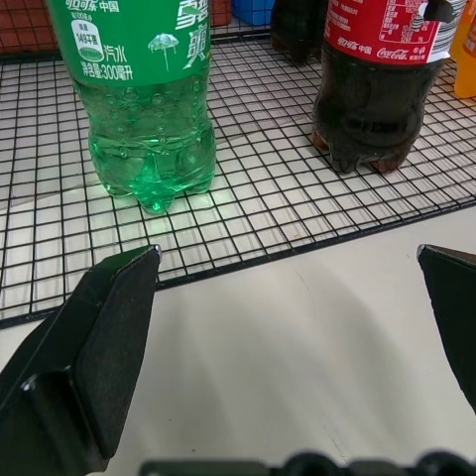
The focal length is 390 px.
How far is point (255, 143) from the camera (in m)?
0.25
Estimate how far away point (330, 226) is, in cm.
20.0
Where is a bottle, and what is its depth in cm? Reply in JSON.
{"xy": [385, 47], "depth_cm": 17.1}
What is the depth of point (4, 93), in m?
0.28
